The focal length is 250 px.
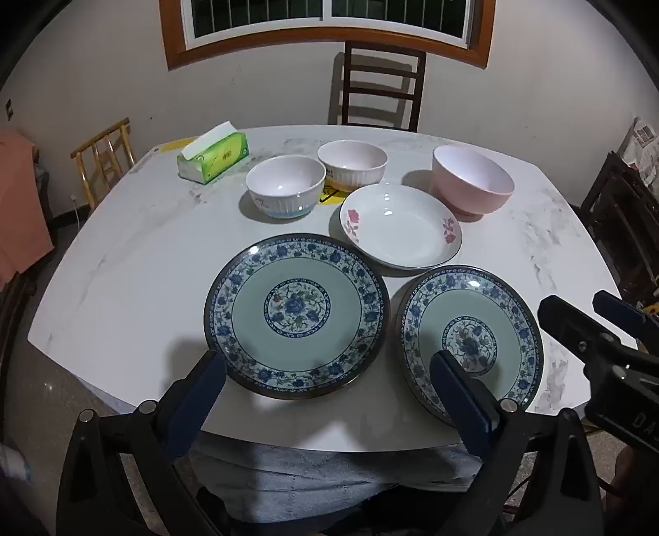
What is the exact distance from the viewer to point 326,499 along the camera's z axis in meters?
0.187

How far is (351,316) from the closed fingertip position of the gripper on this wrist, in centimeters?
13.8

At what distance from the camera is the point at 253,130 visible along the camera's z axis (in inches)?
23.60

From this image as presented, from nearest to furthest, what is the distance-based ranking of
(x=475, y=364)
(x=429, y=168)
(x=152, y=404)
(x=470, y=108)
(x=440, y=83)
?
(x=152, y=404), (x=475, y=364), (x=429, y=168), (x=440, y=83), (x=470, y=108)

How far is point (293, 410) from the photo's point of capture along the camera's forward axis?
0.215 m

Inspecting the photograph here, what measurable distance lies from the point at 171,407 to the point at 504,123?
5.342 feet

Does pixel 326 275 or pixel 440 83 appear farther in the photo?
pixel 440 83

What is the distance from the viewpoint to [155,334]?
254 millimetres

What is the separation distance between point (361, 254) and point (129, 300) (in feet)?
1.075

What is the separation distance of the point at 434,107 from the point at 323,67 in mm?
564

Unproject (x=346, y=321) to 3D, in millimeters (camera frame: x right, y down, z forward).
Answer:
(19, 43, 263)

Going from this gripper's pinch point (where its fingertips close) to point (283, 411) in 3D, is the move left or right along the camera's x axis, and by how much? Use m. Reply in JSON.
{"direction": "left", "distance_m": 0.042}

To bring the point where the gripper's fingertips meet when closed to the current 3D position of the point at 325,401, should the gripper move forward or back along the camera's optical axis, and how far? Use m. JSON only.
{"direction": "forward", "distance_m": 0.090}

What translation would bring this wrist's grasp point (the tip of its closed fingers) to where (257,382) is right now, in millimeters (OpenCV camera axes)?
(-65, 59, 83)

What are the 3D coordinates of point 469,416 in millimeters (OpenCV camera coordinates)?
(48, 46, 68)

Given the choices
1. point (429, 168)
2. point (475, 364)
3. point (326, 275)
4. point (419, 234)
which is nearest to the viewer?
point (475, 364)

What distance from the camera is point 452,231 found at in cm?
32.5

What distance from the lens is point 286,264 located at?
30.5 centimetres

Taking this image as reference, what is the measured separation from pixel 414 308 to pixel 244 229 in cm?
25.8

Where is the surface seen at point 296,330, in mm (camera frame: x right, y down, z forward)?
(-33, 51, 258)

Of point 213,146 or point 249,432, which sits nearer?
point 249,432

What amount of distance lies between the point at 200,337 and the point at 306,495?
209mm

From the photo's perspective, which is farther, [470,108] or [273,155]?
[470,108]

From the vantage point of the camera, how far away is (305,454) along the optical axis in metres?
0.215

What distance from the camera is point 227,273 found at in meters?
0.282

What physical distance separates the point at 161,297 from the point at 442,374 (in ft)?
1.088

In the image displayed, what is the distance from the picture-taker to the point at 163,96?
0.829 m
